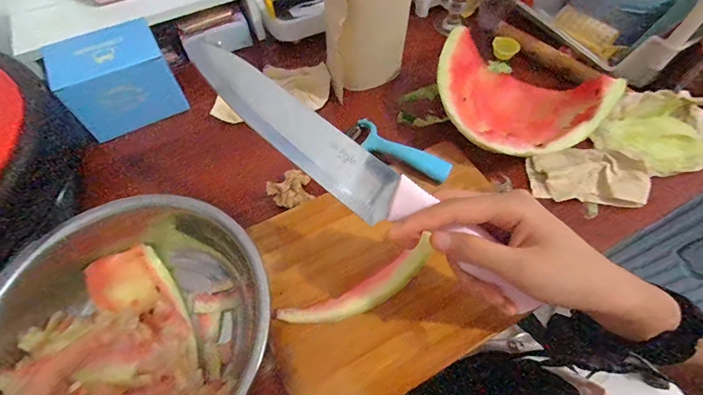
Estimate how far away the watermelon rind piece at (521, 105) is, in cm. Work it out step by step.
Opposite edges: (440, 53), (612, 108)
Real size across the view: about 20.6 cm
Size in the image = sqrt((612 - 440)^2 + (108 - 53)^2) = 181 px
Focal length: about 350 px
Depth = focal length * real size / size in the image = 350 * 20.6 / 181 = 39.8 cm
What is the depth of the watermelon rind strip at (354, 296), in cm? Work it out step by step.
Opposite edges: (276, 318), (429, 237)
Real size across the view: about 15.6 cm
Size in the image = sqrt((429 - 276)^2 + (318 - 237)^2) = 173 px
Depth = focal length * real size / size in the image = 350 * 15.6 / 173 = 31.6 cm
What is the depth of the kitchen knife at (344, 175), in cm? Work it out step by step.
Opposite edges: (188, 52), (540, 307)
Real size across the view: about 30.1 cm
Size in the image = sqrt((540 - 188)^2 + (307 - 52)^2) = 435 px
Depth = focal length * real size / size in the image = 350 * 30.1 / 435 = 24.2 cm
